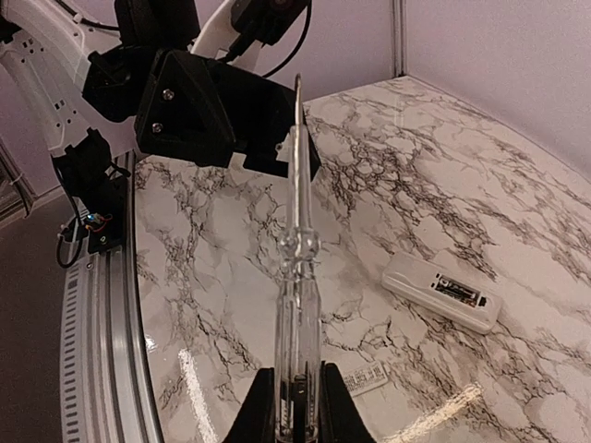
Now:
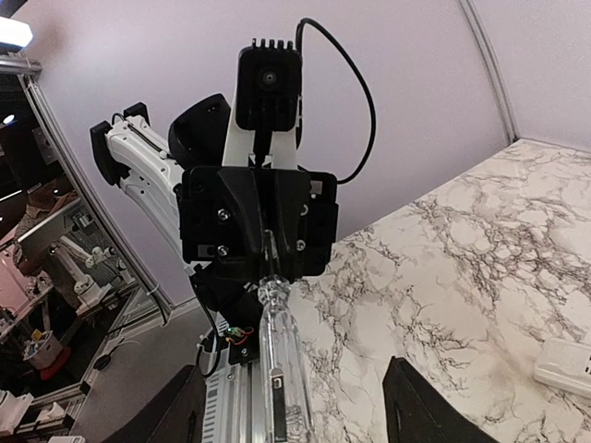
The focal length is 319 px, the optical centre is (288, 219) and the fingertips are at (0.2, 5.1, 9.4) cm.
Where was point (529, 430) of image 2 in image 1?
[375, 332]
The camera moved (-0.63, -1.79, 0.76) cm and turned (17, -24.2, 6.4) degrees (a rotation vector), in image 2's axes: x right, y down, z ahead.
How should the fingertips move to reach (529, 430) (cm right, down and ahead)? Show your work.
Same point in image 1: (375, 332)
Lens distortion: too large to triangulate
Depth: about 17.9 cm
Right of the camera: about 21.1 cm
Down from the camera: about 18.5 cm
Offset = (right, down, depth) - fingertips = (21.1, 18.5, 17.9) - (0.2, 5.1, 9.4) = (20.9, 13.4, 8.5) cm
Would the fingertips close on that exact spot? no
